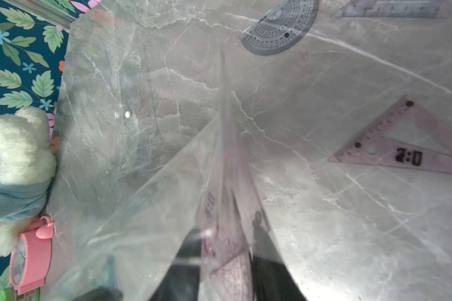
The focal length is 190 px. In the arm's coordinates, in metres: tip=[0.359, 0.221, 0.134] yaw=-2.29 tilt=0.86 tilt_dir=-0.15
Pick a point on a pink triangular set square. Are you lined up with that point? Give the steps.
Pink triangular set square: at (376, 156)
Where the gripper would land, going straight down: (285, 203)
Error right in the picture ≈ 0.079 m
Error up in the picture ≈ 0.042 m
Picture right, in the arm's axes = (cos(yaw), sin(yaw)) = (cos(-2.29), sin(-2.29)) = (-0.659, -0.752)
Picture up, in the arm's axes = (-sin(yaw), cos(yaw)) = (0.752, -0.659)
Move = error right × picture right + error up × picture up = 0.079 × (-0.659, -0.752) + 0.042 × (0.752, -0.659) = (-0.020, -0.087) m
Goal = tip + move = (0.359, 0.221) + (-0.020, -0.087) = (0.339, 0.134) m
Distance to move = √((-0.020)² + (-0.087)²) = 0.089 m
Lined up (within 0.02 m)? 0.089 ≥ 0.02, so no
